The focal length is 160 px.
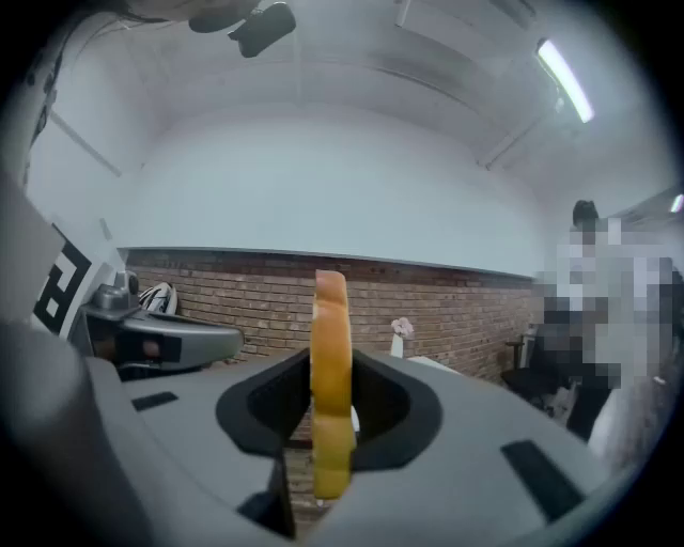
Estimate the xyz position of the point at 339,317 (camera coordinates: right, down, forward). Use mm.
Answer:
(0, 28, 96)

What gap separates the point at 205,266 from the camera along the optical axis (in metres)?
0.95

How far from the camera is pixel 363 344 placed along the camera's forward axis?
997 mm

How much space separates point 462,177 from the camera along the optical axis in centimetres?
123.2

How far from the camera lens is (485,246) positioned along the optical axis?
3.654 feet

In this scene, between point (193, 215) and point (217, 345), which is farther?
point (193, 215)

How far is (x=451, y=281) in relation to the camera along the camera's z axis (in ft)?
3.80

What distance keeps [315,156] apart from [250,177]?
0.50 meters

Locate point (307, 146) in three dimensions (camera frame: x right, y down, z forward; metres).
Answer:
(-0.245, -0.972, 1.052)

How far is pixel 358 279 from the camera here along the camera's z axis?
3.497ft

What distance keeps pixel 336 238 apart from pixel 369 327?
1.995 feet

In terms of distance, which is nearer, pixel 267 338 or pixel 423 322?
pixel 267 338

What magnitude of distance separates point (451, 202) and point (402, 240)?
67.0 centimetres

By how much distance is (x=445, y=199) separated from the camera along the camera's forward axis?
1133 millimetres

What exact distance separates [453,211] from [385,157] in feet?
2.34

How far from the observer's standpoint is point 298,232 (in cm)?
93.1

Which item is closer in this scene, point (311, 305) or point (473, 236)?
point (311, 305)

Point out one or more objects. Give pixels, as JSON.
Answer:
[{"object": "bread", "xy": [331, 374]}]
